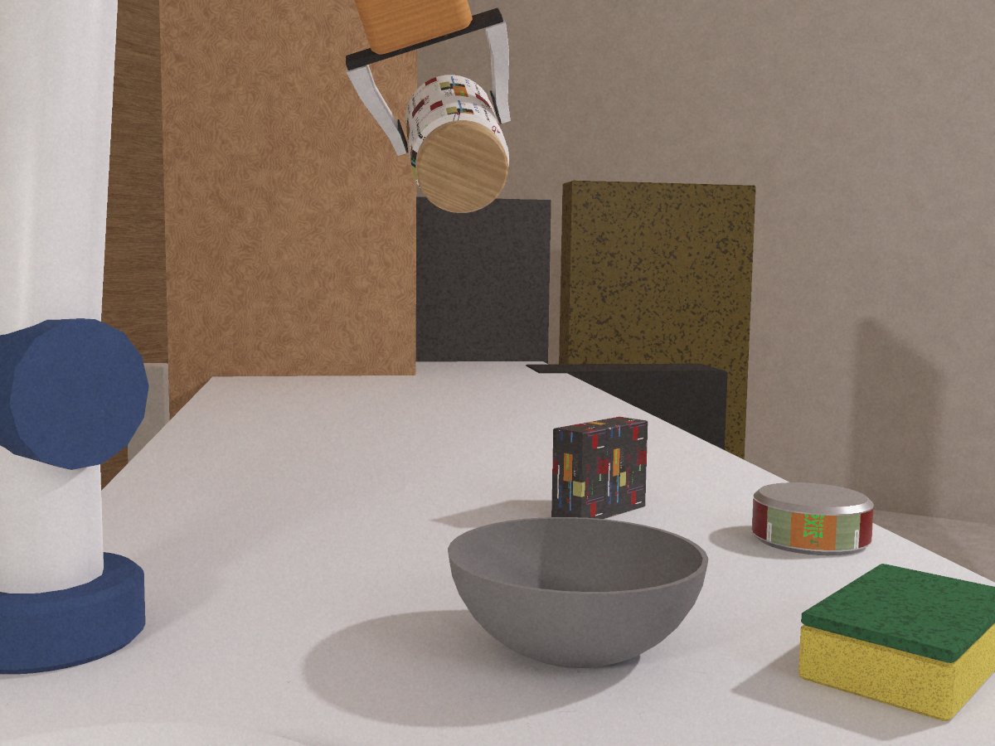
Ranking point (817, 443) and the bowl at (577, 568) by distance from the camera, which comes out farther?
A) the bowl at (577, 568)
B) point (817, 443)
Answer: B
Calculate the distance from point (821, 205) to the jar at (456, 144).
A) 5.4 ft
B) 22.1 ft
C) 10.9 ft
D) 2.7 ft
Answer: C
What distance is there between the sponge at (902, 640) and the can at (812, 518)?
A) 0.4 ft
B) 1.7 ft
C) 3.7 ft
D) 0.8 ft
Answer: D
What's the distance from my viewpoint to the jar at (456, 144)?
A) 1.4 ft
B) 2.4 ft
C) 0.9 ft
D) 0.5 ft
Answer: B
